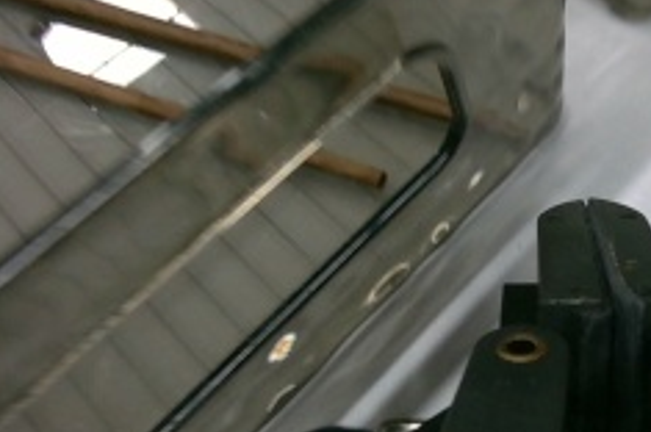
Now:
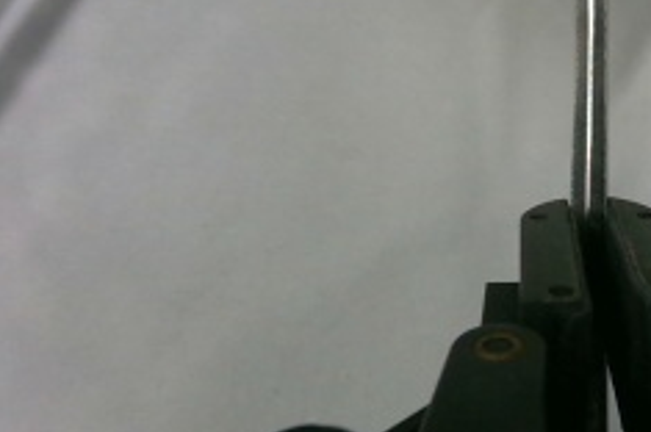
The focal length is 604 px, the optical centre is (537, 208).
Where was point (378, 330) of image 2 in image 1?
out of view
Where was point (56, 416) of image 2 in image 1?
out of view
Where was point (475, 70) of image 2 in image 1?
out of view
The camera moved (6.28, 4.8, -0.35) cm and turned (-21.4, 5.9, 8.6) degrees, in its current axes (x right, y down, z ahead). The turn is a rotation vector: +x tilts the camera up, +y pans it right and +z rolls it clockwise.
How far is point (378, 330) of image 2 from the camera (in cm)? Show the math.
In image 1: out of view, so can't triangulate
Estimated depth: about 12.9 cm
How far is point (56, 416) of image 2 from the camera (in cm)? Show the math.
In image 1: out of view, so can't triangulate
Estimated depth: about 12.6 cm
